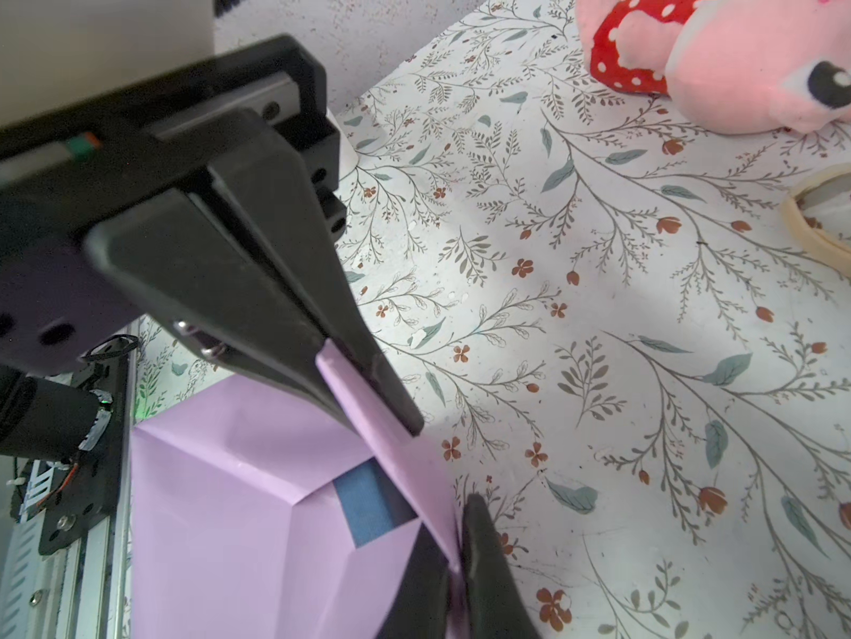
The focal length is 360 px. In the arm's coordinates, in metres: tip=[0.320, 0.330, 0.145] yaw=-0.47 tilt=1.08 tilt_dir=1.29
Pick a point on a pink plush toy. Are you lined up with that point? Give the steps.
Pink plush toy: pixel (757, 65)
Spot straight below the gripper: (533, 537)
Offset right in the image ≈ 0.173 m
Offset up in the image ≈ 0.219 m
Image right, in the arm's axes = (cos(yaw), sin(yaw)) = (cos(-0.47), sin(-0.47)) = (0.892, -0.453)
Image up, in the arm's axes = (-sin(yaw), cos(yaw)) = (0.453, 0.892)
Move = offset right × image right + offset up × image up = 0.173 × (0.892, -0.453) + 0.219 × (0.453, 0.892) = (0.254, 0.117) m
Target = tip + move = (0.320, 0.330) + (0.254, 0.117) = (0.574, 0.447) m
Distance to move = √(0.254² + 0.117²) = 0.280 m
Lined up (within 0.02 m)? 0.280 ≥ 0.02, so no
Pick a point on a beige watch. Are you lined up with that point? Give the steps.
Beige watch: pixel (846, 178)
Spot straight below the gripper: (533, 537)
Offset right in the image ≈ 0.202 m
Offset up in the image ≈ 0.157 m
Image right, in the arm's axes = (cos(yaw), sin(yaw)) = (cos(-0.47), sin(-0.47)) = (0.892, -0.453)
Image up, in the arm's axes = (-sin(yaw), cos(yaw)) = (0.453, 0.892)
Move = offset right × image right + offset up × image up = 0.202 × (0.892, -0.453) + 0.157 × (0.453, 0.892) = (0.251, 0.049) m
Target = tip + move = (0.320, 0.330) + (0.251, 0.049) = (0.571, 0.379) m
Distance to move = √(0.251² + 0.049²) = 0.256 m
Lined up (within 0.02 m)? 0.256 ≥ 0.02, so no
